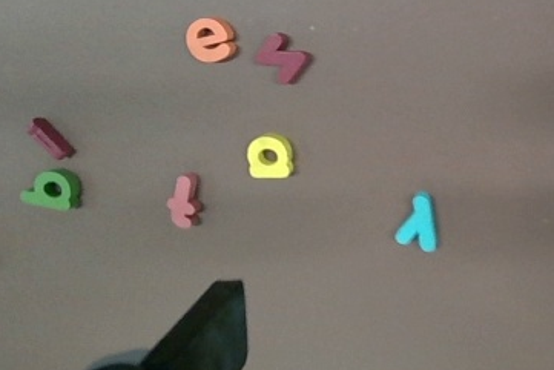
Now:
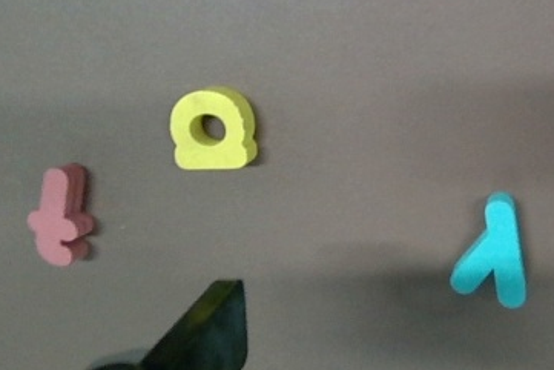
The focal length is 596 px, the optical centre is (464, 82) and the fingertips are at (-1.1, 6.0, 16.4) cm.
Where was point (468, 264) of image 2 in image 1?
[404, 229]
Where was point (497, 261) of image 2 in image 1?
[420, 228]
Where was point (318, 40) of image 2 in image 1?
[327, 110]
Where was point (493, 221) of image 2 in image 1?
[418, 207]
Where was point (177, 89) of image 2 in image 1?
[250, 135]
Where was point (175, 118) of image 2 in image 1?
[250, 151]
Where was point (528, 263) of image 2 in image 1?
[438, 228]
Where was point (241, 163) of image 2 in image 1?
[285, 175]
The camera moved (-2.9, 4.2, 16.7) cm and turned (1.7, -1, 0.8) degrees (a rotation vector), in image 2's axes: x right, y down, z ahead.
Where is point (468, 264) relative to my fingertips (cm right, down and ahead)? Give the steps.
Match in image 1: (404, 229)
Lens distortion: small
With the camera's turn undone = (404, 229) rotated by (-1.7, 1, -0.8) degrees = (416, 248)
Disparity in x = 416 - 468 = -52 px
Pixels from centre = 416 - 464 = -48 px
Depth = (focal length * move right - pixels from centre * move ahead) / disparity = (596 * (-2.9) - (-48) * 16.7) / (-52) = (-1728.4 - (-801.6)) / (-52) = -926.8 / (-52) = 17.8 cm
Right of the camera = (x - centre x) * depth / focal length = (468 - 464) * 17.8 / 596 = 0.1 cm
Down from the camera = (y - centre y) * depth / focal length = (264 - 82) * 17.8 / 596 = 5.4 cm
From the fingertips = (right, down, depth) - fingertips = (0.1, 5.4, 17.8) - (-1.1, 6.0, 16.4) = (1.2, -0.6, 1.4) cm
Would the fingertips close on that exact spot? maybe
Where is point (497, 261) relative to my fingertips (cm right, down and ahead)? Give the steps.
Match in image 1: (420, 228)
Lens distortion: small
With the camera's turn undone = (420, 228) rotated by (-1.7, 1, -0.8) degrees = (432, 247)
Disparity in x = 432 - 497 = -65 px
Pixels from centre = 432 - 464 = -32 px
Depth = (focal length * move right - pixels from centre * move ahead) / disparity = (596 * (-2.9) - (-32) * 16.7) / (-65) = (-1728.4 - (-534.4)) / (-65) = -1194 / (-65) = 18.4 cm
Right of the camera = (x - centre x) * depth / focal length = (497 - 464) * 18.4 / 596 = 1.0 cm
Down from the camera = (y - centre y) * depth / focal length = (261 - 82) * 18.4 / 596 = 5.5 cm
From the fingertips = (right, down, depth) - fingertips = (1.0, 5.5, 18.4) - (-1.1, 6.0, 16.4) = (2.1, -0.5, 2.0) cm
Would the fingertips close on that exact spot? no
